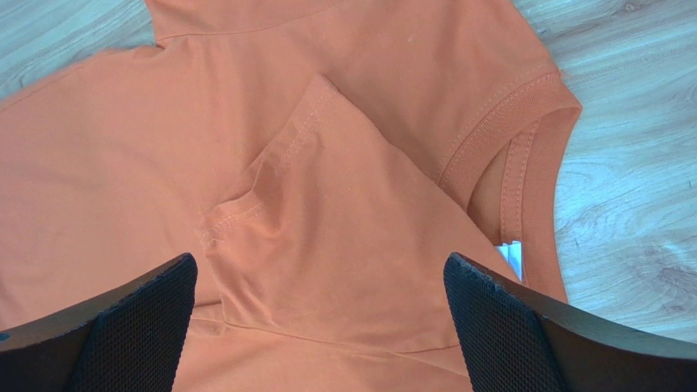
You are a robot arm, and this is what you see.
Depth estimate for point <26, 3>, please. About 34.5 centimeters.
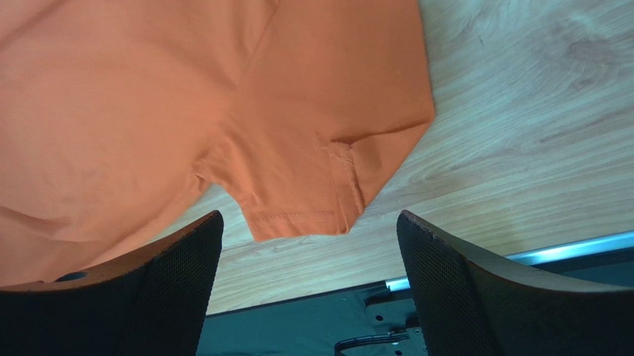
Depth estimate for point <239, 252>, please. About 29.8 centimeters.
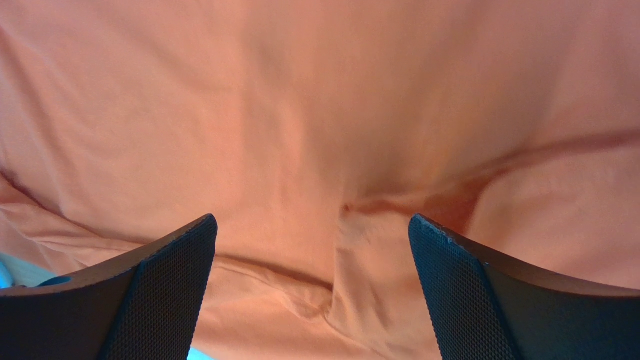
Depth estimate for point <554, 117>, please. About 13.9 centimeters.
